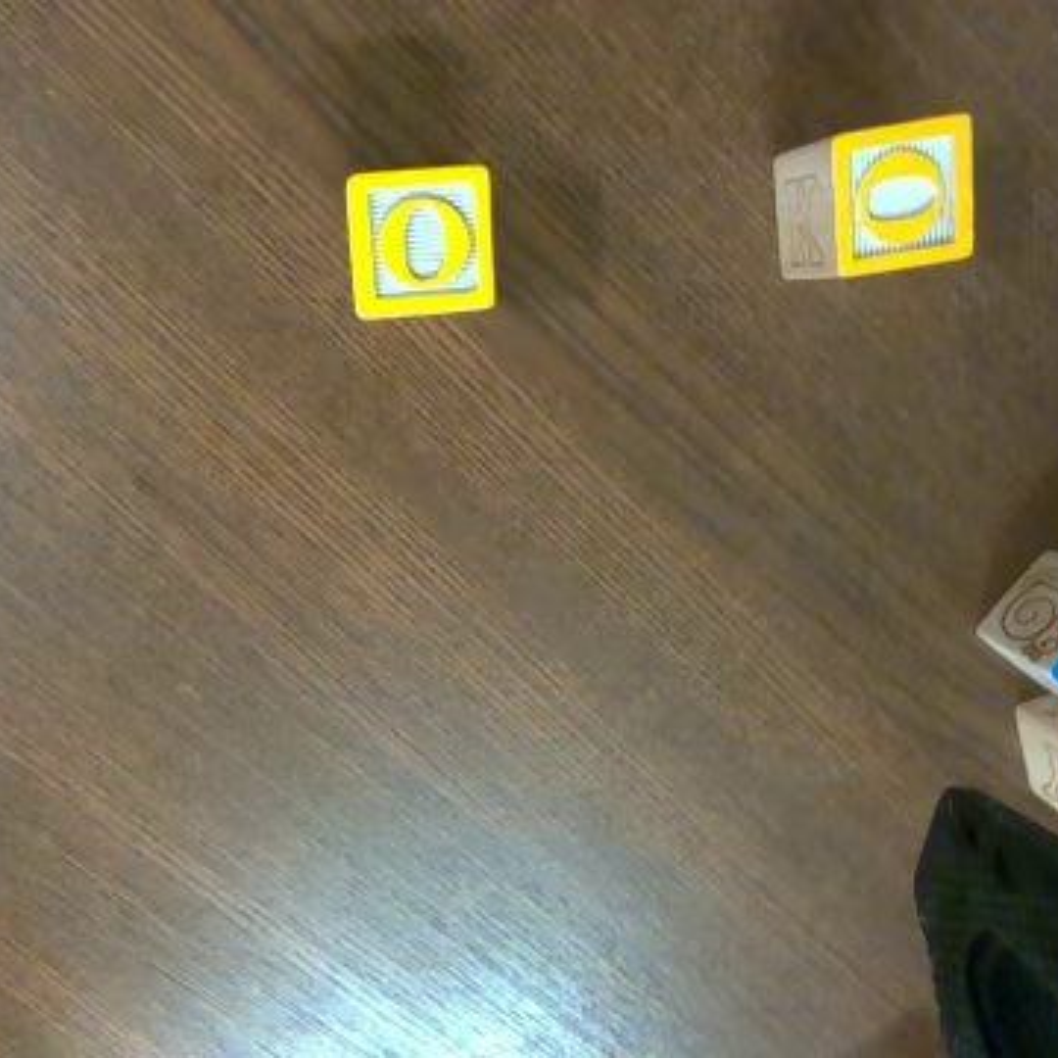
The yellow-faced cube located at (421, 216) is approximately 3.0 cm in width.
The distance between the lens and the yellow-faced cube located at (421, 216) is 20.5 cm.
